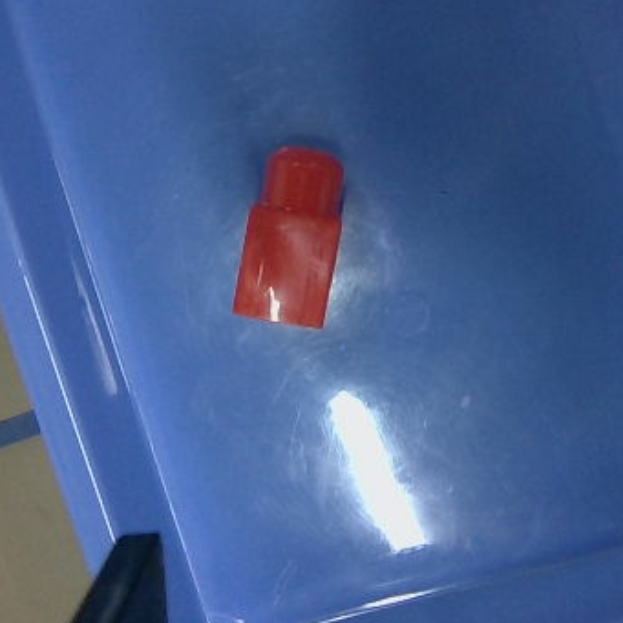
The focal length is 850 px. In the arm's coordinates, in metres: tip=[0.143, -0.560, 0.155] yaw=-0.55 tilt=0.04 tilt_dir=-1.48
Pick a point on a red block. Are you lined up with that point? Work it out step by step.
Red block: pixel (289, 243)
Spot straight below the gripper: (379, 338)
Gap right in the image ≈ -0.030 m
Gap up in the image ≈ 0.041 m
Image right, in the arm's axes = (cos(yaw), sin(yaw)) = (cos(-0.55), sin(-0.55)) = (0.853, -0.523)
Image up, in the arm's axes = (-sin(yaw), cos(yaw)) = (0.523, 0.853)
Move = gap right × image right + gap up × image up = -0.030 × (0.853, -0.523) + 0.041 × (0.523, 0.853) = (-0.004, 0.051) m
New position = tip + move = (0.143, -0.560) + (-0.004, 0.051) = (0.139, -0.509) m
Distance to move = √((-0.004)² + 0.051²) = 0.051 m
Lined up (within 0.02 m)? 0.051 ≥ 0.02, so no
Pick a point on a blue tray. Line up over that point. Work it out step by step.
Blue tray: pixel (39, 168)
Spot straight below the gripper: (379, 338)
Gap right in the image ≈ -0.117 m
Gap up in the image ≈ 0.067 m
Image right, in the arm's axes = (cos(yaw), sin(yaw)) = (cos(-0.55), sin(-0.55)) = (0.853, -0.523)
Image up, in the arm's axes = (-sin(yaw), cos(yaw)) = (0.523, 0.853)
Move = gap right × image right + gap up × image up = -0.117 × (0.853, -0.523) + 0.067 × (0.523, 0.853) = (-0.065, 0.118) m
New position = tip + move = (0.143, -0.560) + (-0.065, 0.118) = (0.078, -0.442) m
Distance to move = √((-0.065)² + 0.118²) = 0.135 m
Lined up before moving (within 0.02 m)? 0.135 ≥ 0.02, so no
